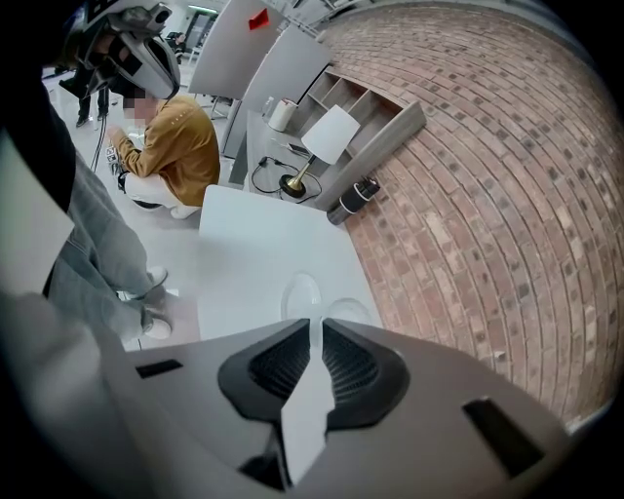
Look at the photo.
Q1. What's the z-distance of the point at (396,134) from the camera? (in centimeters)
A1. Its depth is about 44.5 cm.

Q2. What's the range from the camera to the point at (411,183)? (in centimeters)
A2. 48.3 cm from the camera.

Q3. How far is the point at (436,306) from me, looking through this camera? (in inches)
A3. Depth: 15.7 in.

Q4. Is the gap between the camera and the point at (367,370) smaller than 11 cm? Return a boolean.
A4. True

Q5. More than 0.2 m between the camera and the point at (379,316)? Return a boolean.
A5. True

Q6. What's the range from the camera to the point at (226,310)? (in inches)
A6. I'd estimate 10.5 in.

